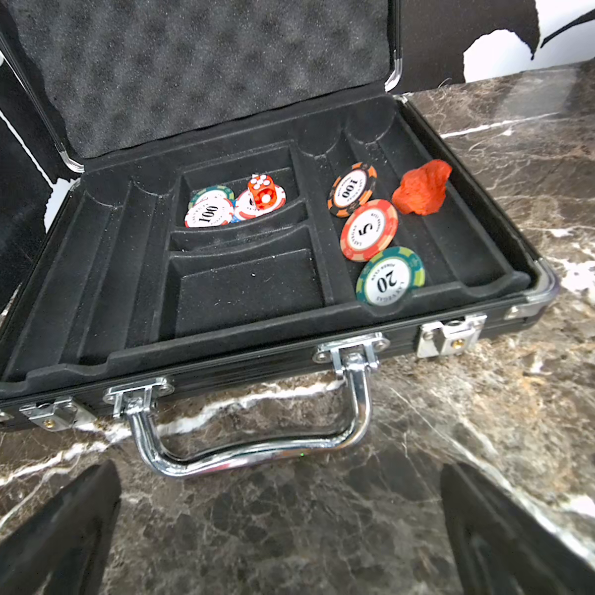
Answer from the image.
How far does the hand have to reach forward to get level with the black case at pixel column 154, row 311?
11.4 cm
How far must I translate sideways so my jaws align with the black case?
Left by 7.5 cm
